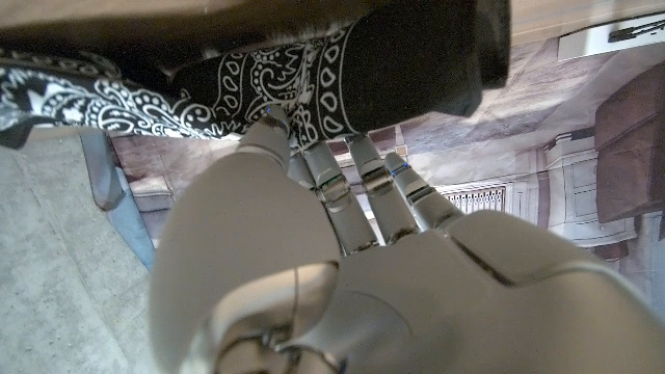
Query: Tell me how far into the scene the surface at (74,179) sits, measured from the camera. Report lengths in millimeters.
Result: around 713 mm
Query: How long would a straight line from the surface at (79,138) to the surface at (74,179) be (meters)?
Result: around 0.121 m
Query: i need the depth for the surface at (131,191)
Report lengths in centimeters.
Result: around 79.3 cm
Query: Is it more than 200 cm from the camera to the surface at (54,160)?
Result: no
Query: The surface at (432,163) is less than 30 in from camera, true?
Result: yes
